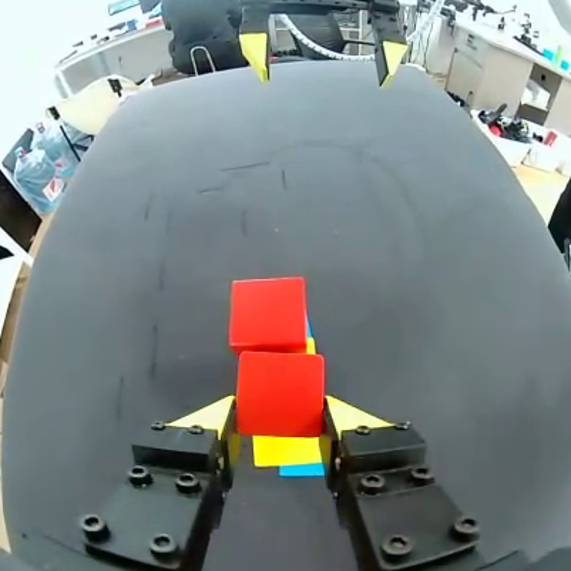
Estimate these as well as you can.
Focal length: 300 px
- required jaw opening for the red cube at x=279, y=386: 3.1 centimeters
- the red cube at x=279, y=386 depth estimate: 10.1 centimeters
